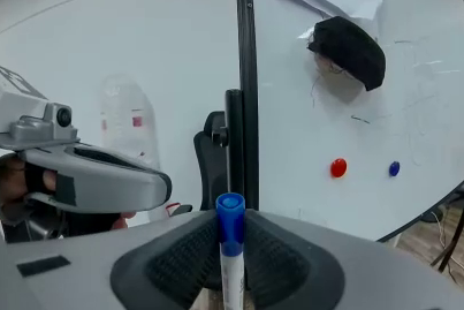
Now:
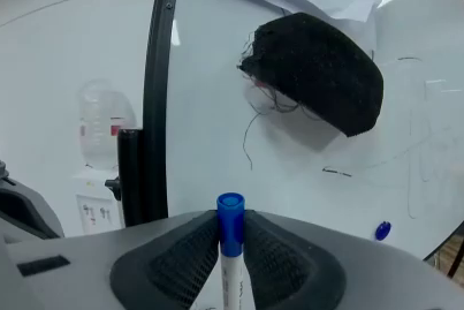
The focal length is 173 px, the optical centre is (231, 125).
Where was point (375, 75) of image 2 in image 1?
[380, 53]
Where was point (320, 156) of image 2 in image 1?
[349, 107]
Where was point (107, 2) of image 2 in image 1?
[113, 0]
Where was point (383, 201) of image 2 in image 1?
[393, 144]
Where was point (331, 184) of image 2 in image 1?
[357, 127]
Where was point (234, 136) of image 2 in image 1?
[299, 93]
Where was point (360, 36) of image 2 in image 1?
[369, 28]
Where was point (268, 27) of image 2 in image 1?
[322, 25]
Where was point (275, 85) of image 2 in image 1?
[331, 58]
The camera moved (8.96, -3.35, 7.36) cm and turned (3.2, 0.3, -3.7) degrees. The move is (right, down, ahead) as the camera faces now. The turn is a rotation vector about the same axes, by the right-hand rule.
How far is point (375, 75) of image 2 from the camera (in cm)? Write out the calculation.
In image 1: (380, 53)
Lens distortion: too large to triangulate
Depth by eye ≈ 12.1 cm
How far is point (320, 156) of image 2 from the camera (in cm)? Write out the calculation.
In image 1: (349, 107)
Lens distortion: too large to triangulate
Depth by eye ≈ 16.3 cm
